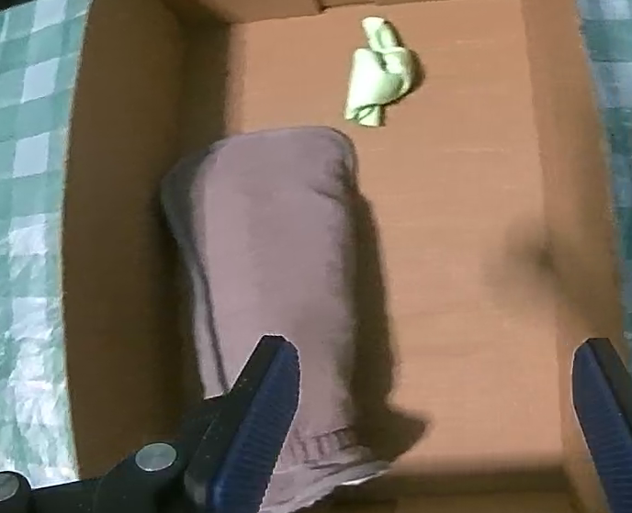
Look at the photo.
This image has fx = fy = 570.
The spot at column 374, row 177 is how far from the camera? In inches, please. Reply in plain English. Its depth is about 12.5 inches.
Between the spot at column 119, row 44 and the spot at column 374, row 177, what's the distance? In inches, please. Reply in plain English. It comes to 6.4 inches.
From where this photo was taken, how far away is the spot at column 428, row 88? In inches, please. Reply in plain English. The spot at column 428, row 88 sits about 12.4 inches away.
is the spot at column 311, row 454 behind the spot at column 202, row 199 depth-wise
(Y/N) N
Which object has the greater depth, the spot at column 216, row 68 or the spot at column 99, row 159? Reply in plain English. The spot at column 216, row 68 is deeper.
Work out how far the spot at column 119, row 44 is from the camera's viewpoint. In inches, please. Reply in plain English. 10.9 inches.
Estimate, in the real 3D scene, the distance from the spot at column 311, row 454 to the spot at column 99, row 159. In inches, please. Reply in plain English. Somewhere around 6.9 inches.
